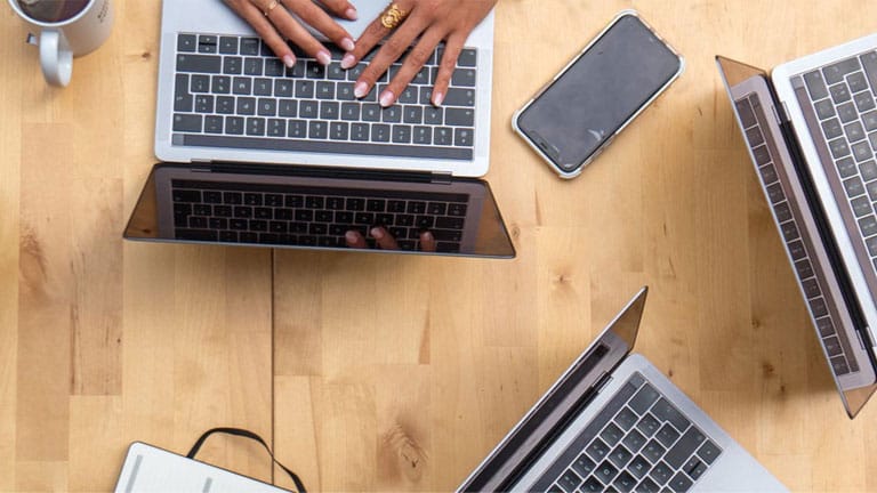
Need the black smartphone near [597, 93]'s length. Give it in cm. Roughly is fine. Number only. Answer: 15
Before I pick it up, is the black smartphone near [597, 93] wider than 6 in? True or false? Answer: False.
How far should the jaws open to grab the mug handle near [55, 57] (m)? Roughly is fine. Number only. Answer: 0.03
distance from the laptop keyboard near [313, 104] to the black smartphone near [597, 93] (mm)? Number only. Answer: 256
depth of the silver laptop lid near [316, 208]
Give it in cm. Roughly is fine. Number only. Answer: 128
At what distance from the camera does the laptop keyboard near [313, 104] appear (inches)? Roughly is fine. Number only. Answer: 52
